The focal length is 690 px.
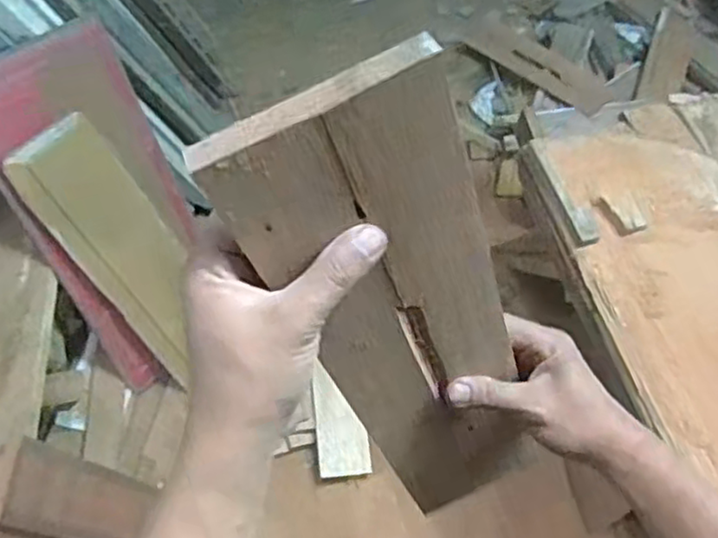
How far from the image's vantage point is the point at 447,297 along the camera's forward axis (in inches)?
16.57

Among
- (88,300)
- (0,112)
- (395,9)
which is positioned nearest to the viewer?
(0,112)

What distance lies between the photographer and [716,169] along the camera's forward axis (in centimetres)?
115.2

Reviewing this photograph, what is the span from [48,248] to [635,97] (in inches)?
61.48

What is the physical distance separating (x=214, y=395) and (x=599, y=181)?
3.037 ft

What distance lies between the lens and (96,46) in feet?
4.268

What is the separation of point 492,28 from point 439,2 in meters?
0.177

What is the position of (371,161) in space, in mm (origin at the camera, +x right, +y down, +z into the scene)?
(6, -51, 325)

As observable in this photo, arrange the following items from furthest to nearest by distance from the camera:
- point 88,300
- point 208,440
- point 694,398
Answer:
point 88,300 > point 694,398 > point 208,440

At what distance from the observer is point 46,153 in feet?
3.986

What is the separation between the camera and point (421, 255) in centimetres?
38.5

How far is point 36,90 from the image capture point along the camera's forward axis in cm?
122.9

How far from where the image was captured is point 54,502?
1149 mm

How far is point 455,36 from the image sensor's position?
6.762ft

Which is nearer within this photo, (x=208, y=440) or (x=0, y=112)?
(x=208, y=440)

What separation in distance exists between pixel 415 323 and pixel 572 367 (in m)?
0.137

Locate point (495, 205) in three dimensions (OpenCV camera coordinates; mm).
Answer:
(386, -179, 1923)

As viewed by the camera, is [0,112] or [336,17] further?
[336,17]

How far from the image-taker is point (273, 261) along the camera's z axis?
0.348m

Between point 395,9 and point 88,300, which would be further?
point 395,9

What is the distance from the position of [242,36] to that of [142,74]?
59.7 cm

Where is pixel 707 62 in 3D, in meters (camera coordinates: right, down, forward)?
(1.004, -0.596, 1.945)

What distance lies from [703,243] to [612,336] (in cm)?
23.0
